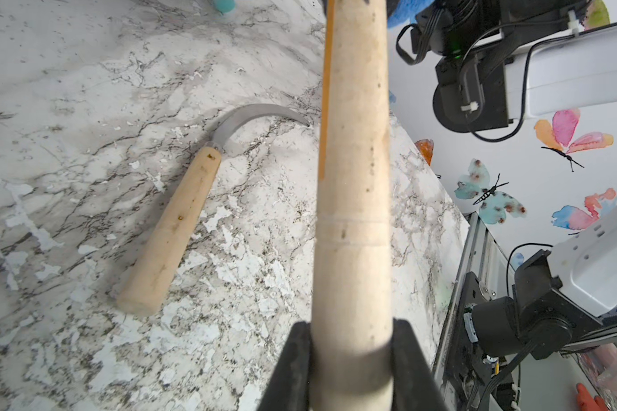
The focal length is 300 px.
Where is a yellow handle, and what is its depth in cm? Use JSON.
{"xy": [140, 299], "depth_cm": 17.0}
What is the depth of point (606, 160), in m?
0.55
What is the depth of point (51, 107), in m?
0.21
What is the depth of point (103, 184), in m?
0.21
